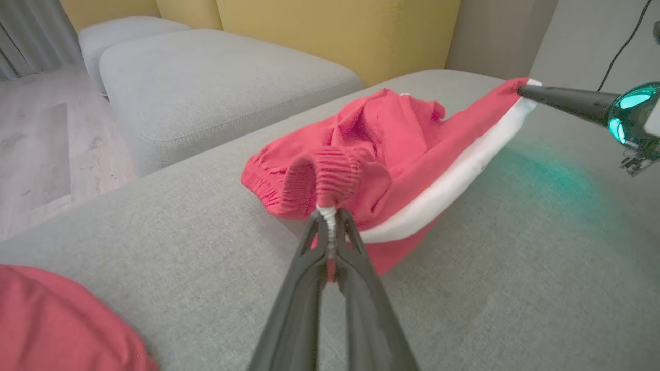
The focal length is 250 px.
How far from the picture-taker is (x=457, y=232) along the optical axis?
21.0 centimetres

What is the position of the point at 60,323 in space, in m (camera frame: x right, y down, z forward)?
(-0.145, 0.068, 0.127)

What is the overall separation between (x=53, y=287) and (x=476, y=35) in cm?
100.9

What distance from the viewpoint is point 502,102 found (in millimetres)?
236

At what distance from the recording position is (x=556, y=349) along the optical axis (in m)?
0.151

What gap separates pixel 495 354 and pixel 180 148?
0.511 metres

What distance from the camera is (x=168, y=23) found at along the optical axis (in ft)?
4.826

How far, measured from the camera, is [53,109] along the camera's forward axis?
1.452m

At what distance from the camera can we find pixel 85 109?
1417 mm

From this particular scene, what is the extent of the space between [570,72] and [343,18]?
0.764 m

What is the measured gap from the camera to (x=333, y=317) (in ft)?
0.525

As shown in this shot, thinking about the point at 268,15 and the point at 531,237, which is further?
the point at 268,15

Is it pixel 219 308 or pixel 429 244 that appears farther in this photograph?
pixel 429 244

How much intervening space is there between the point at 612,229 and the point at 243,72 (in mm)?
685

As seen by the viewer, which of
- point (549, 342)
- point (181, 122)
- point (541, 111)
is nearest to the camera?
point (549, 342)

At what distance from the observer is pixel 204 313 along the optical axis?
0.536ft

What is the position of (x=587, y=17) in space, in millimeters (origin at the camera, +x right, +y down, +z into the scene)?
(771, -542, 696)

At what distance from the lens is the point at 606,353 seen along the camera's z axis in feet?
0.489

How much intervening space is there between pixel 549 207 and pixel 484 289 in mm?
128

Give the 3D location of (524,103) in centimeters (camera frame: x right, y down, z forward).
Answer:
(18.5, -9.0, 23.4)

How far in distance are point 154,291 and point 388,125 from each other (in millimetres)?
230

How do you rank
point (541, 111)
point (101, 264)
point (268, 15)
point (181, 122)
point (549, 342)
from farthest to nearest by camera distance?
point (268, 15)
point (181, 122)
point (541, 111)
point (101, 264)
point (549, 342)

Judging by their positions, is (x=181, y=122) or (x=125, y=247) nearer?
(x=125, y=247)
